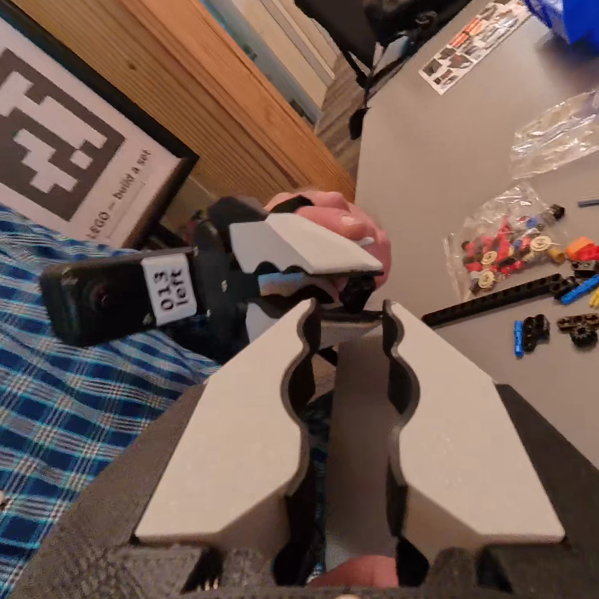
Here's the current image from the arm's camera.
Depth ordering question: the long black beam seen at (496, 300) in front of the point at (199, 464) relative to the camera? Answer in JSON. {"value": false}
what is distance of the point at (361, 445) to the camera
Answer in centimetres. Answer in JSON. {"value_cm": 28.5}
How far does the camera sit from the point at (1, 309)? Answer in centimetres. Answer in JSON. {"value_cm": 27.3}
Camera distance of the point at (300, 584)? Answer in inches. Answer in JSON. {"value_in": 8.8}
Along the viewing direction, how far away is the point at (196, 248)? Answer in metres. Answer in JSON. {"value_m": 0.266}
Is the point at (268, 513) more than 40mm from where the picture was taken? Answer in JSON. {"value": true}
